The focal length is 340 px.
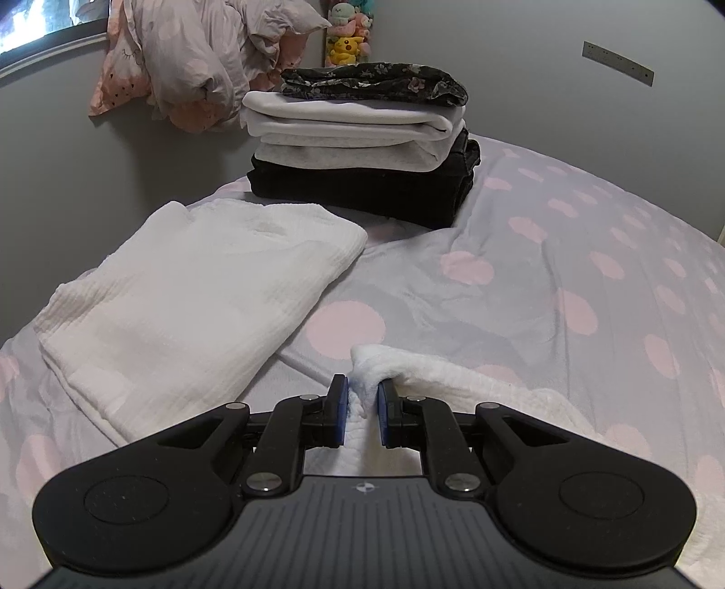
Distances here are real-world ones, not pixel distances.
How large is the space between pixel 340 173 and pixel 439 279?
0.190 m

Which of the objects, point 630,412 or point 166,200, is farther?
point 166,200

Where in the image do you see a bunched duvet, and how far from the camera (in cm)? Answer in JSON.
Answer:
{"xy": [204, 59], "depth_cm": 67.5}

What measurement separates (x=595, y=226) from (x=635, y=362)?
351 millimetres

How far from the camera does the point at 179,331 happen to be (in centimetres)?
24.1

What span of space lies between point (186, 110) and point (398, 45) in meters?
1.252

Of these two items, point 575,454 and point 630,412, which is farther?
point 630,412

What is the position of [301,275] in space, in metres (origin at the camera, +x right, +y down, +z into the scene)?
(-0.058, -0.026, 0.308)

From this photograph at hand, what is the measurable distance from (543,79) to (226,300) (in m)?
1.788

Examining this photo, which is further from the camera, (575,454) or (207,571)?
(575,454)

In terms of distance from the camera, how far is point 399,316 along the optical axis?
322 mm

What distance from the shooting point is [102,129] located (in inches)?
29.63

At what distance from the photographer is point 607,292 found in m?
0.376

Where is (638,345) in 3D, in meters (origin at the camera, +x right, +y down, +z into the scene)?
(0.330, 0.051, 0.305)

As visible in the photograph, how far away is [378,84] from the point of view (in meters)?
0.326

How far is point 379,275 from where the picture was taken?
36.6 centimetres

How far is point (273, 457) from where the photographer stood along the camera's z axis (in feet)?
0.228

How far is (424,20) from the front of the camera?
130.7cm
